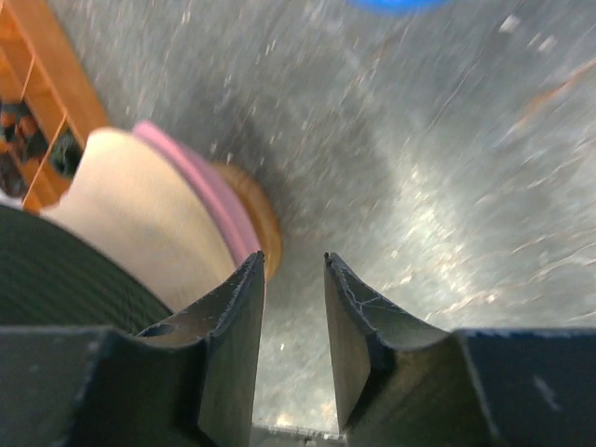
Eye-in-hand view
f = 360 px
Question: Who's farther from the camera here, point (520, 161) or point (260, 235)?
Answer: Point (260, 235)

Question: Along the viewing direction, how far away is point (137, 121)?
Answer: Around 46.2 cm

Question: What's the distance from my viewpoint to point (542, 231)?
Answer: Around 23.9 cm

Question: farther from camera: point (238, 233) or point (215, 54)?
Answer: Point (215, 54)

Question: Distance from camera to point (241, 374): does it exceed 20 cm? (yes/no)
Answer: No

